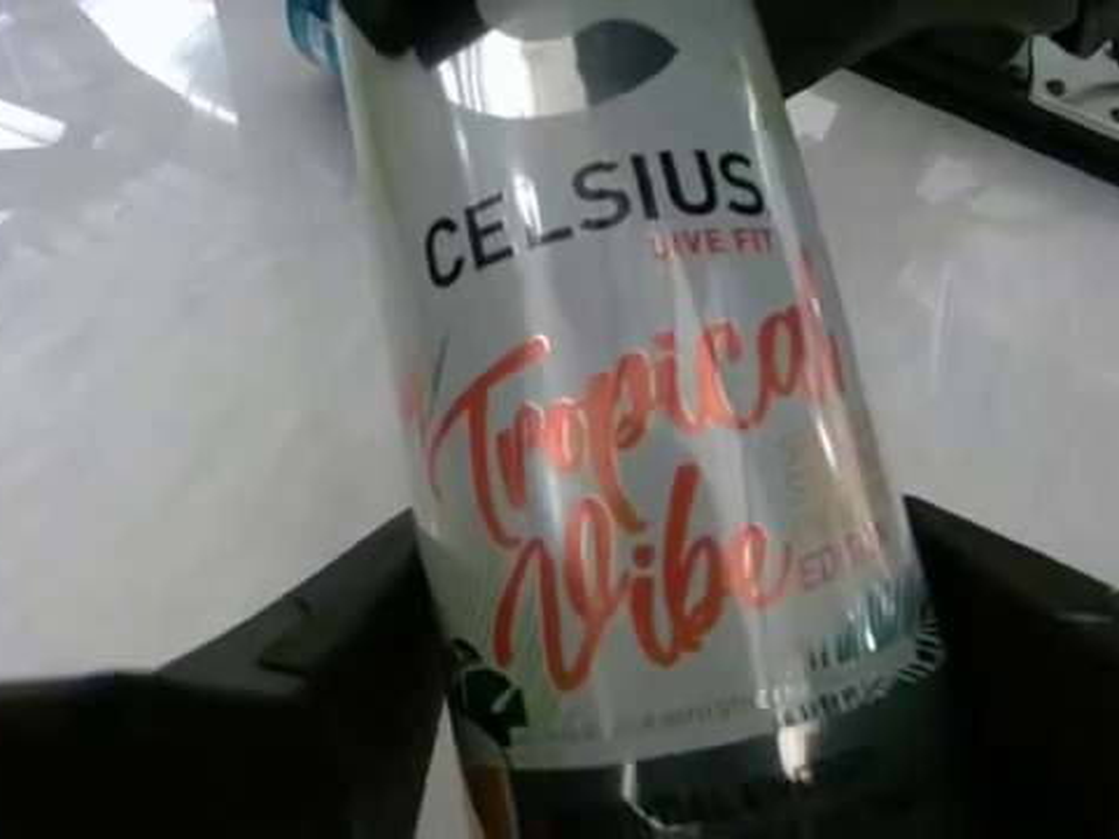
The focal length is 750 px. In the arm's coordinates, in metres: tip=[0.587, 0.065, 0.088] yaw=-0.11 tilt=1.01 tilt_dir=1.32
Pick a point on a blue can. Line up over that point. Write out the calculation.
Blue can: pixel (311, 33)
Where the gripper would land: (667, 544)
Gap right in the picture ≈ -0.092 m
Gap up in the picture ≈ 0.177 m
Picture right, in the arm's axes = (cos(yaw), sin(yaw)) = (cos(-0.11), sin(-0.11)) = (0.994, -0.110)
Picture up, in the arm's axes = (-sin(yaw), cos(yaw)) = (0.110, 0.994)
Move = gap right × picture right + gap up × picture up = -0.092 × (0.994, -0.110) + 0.177 × (0.110, 0.994) = (-0.072, 0.186) m
Goal = tip + move = (0.587, 0.065) + (-0.072, 0.186) = (0.515, 0.251) m
Distance to move = √((-0.072)² + 0.186²) = 0.199 m
Lined up before the move (within 0.02 m)? 0.199 ≥ 0.02, so no
